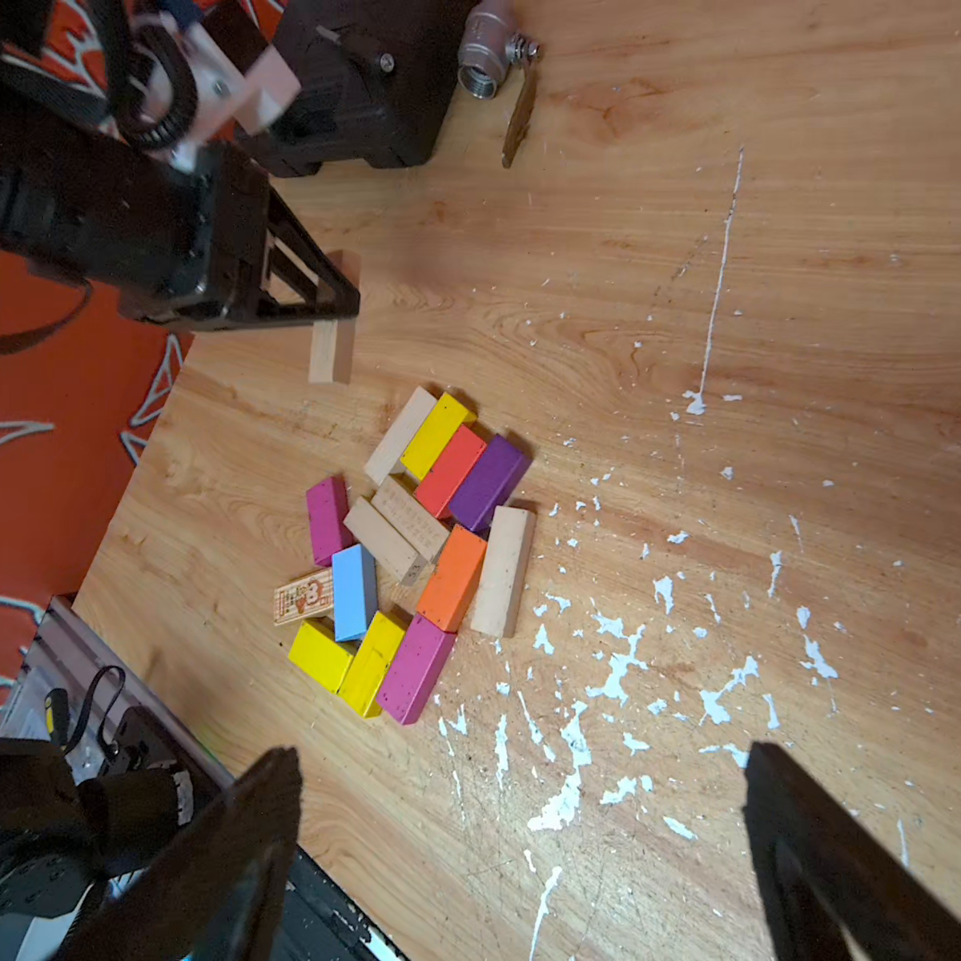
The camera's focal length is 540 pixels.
Scanning the image column by column from right to left, which do you reach first, the blue block at (356, 602) or the plain wooden block at (505, 562)?
The plain wooden block

A stop to keep the orange block at (452, 585) from being shoved away by the gripper should go on which side of the orange block at (452, 585), left or right, in the camera's view?
Left

If the plain wooden block at (505, 562) tows the blue block at (356, 602) behind it, which way is the pair heading in the image, right or left?
Right

